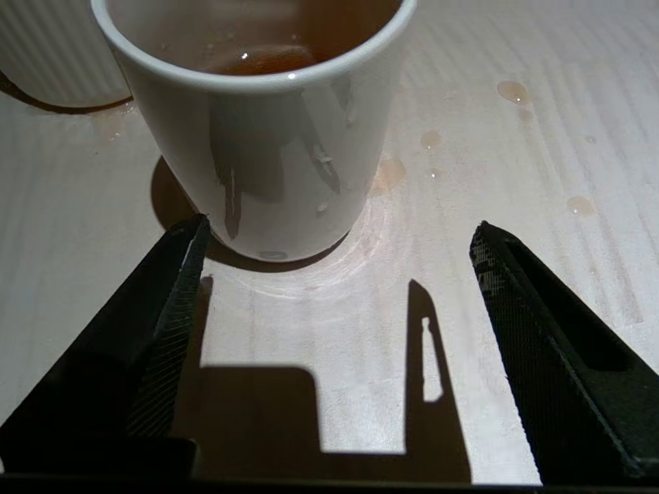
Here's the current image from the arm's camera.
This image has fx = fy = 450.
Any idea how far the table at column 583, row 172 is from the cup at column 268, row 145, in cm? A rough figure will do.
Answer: Around 18 cm
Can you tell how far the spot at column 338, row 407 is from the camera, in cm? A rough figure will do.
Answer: Around 16 cm
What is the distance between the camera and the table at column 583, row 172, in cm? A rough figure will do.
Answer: Around 22 cm
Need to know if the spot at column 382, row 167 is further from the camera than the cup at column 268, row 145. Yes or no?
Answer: Yes
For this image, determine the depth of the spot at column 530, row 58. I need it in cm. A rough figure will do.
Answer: Around 25 cm
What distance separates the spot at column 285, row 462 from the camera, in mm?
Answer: Around 154 mm
